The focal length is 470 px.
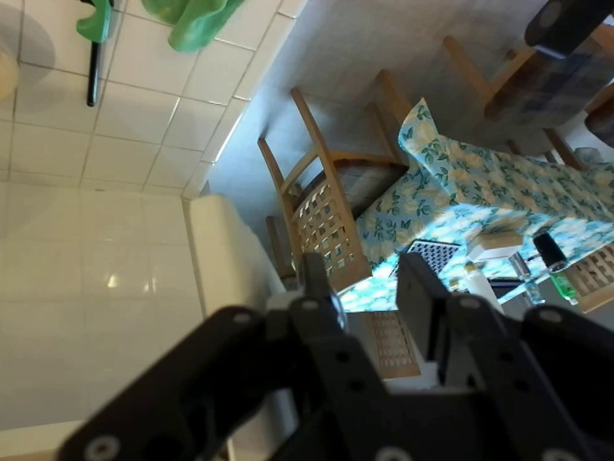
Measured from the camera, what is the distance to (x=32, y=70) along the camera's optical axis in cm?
59.1

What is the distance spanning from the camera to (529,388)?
9.1 centimetres

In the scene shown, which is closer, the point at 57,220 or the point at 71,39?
the point at 71,39

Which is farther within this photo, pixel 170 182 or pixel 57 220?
pixel 170 182

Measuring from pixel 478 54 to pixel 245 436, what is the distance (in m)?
2.124

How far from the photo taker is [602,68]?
1772mm

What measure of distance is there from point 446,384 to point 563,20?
1.262 feet

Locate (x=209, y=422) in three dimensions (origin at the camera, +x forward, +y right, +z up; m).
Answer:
(0.102, -0.022, -0.042)

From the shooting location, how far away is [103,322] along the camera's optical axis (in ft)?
2.255

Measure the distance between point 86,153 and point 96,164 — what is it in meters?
0.029

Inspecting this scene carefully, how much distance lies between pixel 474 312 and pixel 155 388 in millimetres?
82

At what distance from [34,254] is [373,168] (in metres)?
1.244

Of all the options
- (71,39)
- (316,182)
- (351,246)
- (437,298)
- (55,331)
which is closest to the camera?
(437,298)

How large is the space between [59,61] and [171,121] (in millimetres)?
183

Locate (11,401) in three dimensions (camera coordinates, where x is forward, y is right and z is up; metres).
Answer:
(0.562, -0.367, -0.212)

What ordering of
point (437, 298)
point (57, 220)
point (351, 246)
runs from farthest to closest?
1. point (351, 246)
2. point (57, 220)
3. point (437, 298)

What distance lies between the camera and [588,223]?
1.829m

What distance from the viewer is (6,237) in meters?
0.670

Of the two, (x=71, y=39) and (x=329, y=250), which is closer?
(x=71, y=39)

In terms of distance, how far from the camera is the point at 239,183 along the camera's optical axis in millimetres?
2205

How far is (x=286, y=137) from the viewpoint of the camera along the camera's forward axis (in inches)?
80.79

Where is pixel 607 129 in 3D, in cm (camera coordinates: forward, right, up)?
(201.5, 123.8, 41.9)

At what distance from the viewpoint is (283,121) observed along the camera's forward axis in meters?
1.974
